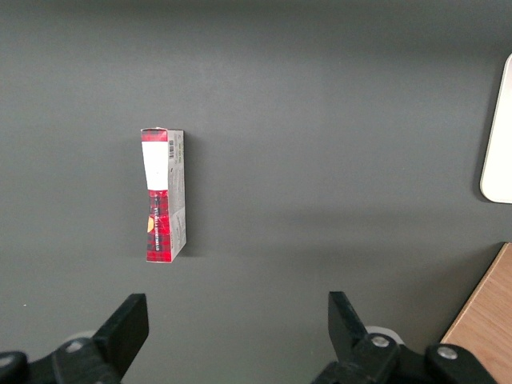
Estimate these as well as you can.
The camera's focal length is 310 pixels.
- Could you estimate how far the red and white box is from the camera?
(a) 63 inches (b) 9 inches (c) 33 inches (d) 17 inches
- d
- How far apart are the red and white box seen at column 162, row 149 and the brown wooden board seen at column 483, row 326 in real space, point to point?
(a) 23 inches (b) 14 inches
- a
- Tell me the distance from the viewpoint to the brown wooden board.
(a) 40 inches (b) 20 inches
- b
